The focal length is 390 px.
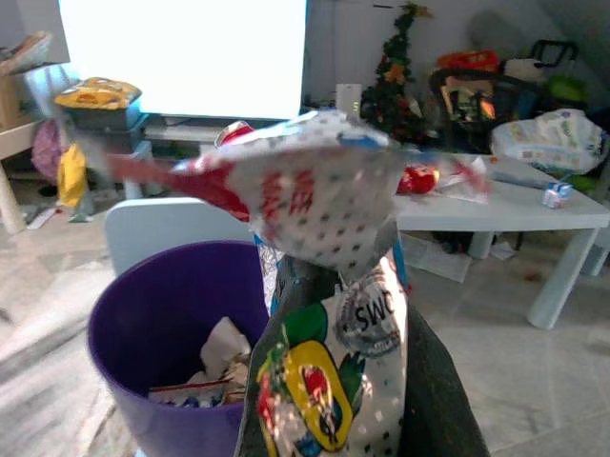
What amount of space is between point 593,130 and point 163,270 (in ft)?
5.953

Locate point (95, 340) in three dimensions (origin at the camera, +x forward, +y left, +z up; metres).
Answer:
(0.422, 0.232, -0.126)

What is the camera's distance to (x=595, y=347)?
4.246ft

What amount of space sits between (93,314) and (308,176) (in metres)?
0.465

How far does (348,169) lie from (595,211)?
4.437ft

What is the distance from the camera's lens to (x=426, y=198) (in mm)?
1110

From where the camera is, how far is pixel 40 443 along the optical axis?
902mm

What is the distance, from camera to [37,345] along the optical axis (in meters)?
1.144

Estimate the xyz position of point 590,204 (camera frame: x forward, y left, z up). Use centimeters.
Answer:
(116.7, -86.2, 6.4)

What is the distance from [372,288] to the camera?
6.0cm

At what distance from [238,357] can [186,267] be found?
0.578 feet

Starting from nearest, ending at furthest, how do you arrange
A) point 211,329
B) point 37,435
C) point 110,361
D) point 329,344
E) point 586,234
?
point 329,344, point 110,361, point 211,329, point 37,435, point 586,234

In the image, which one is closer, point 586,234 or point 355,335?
point 355,335

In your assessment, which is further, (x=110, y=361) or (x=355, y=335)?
(x=110, y=361)

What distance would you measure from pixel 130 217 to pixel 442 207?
2.648ft

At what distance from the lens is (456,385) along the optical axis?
6.1 centimetres

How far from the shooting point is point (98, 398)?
39.61 inches

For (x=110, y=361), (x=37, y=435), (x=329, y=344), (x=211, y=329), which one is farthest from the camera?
(x=37, y=435)

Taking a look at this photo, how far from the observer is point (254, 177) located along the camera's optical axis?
64 mm

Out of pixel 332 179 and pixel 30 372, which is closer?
pixel 332 179

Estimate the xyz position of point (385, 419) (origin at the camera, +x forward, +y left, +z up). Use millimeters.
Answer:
(55, -11, -28)

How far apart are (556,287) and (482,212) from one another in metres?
0.465

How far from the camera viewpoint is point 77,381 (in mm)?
1047
